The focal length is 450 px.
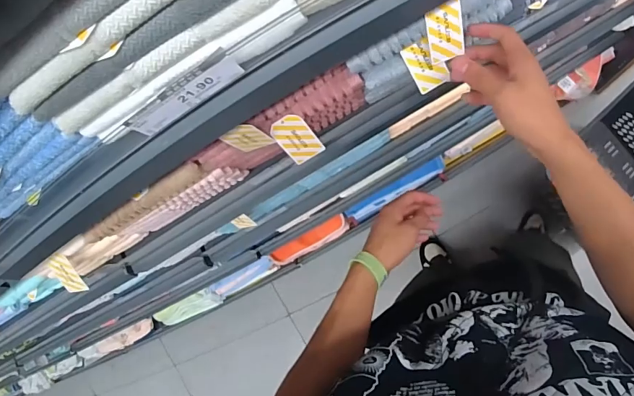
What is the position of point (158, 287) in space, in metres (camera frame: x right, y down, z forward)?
(-0.389, 0.225, 1.020)

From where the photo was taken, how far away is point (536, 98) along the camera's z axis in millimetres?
354

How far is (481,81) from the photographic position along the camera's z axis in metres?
0.374

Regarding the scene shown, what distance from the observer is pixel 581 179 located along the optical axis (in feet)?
1.131

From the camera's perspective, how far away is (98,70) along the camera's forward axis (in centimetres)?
26.7

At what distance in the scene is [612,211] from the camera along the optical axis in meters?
0.329

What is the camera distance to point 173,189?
1.645 ft

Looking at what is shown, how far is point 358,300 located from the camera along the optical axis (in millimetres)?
510

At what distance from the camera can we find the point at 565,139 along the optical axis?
34.9 cm

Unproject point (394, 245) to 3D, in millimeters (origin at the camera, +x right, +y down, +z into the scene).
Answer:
(92, 58, 534)

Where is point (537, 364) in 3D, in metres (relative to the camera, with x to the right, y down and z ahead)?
(0.172, 0.148, 0.321)

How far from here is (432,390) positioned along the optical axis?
1.150ft
